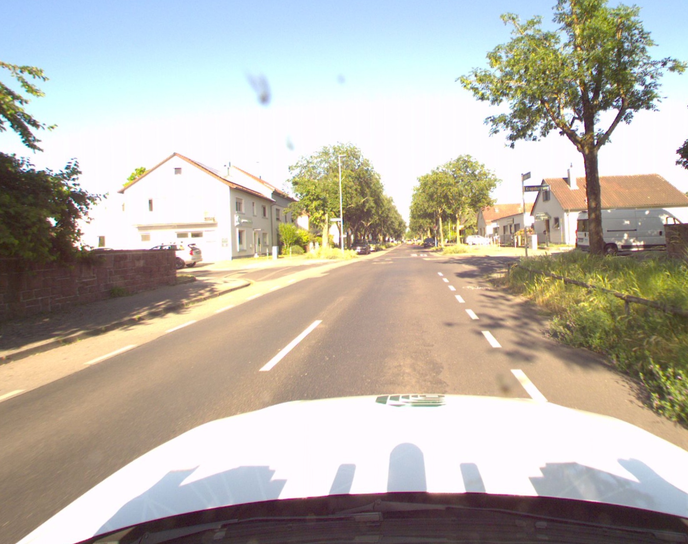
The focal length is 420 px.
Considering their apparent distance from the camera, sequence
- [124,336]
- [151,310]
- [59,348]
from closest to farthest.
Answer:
[59,348] → [124,336] → [151,310]

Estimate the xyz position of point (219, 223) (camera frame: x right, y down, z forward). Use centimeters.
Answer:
(-994, -408, 3662)

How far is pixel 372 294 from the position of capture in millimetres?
11123

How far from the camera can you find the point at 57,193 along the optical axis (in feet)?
32.7

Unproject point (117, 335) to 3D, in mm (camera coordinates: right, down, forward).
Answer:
(-4056, 1101, 8613)

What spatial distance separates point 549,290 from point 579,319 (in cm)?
288

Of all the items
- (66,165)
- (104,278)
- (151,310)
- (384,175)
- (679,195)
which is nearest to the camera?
(66,165)

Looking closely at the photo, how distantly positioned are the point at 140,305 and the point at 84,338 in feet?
11.2

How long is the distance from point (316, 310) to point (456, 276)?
709 cm

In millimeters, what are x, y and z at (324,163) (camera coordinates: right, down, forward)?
(-1930, -11711, 46282)

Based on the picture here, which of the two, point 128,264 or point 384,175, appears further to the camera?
point 384,175

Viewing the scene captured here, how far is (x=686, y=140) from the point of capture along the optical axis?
11.4m

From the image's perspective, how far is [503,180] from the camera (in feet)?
112

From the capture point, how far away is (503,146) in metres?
12.0

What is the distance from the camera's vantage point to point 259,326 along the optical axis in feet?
26.3

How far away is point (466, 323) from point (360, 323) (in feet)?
6.03

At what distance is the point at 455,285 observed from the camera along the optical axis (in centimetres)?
1227

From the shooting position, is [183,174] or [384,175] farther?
[384,175]

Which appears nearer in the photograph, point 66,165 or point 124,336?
point 124,336

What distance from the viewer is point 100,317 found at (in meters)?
10.3

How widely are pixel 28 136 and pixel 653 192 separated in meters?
38.8

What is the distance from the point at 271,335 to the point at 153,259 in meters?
9.79

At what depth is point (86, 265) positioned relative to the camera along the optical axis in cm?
1243
